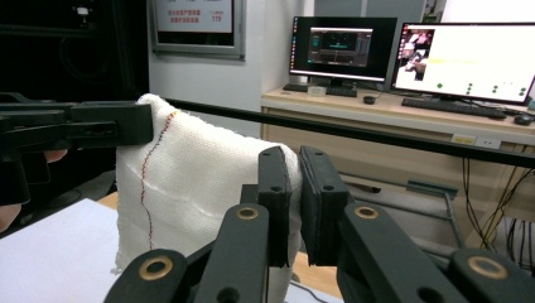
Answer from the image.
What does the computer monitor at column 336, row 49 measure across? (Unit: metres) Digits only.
0.371

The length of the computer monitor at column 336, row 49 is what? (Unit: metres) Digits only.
0.601

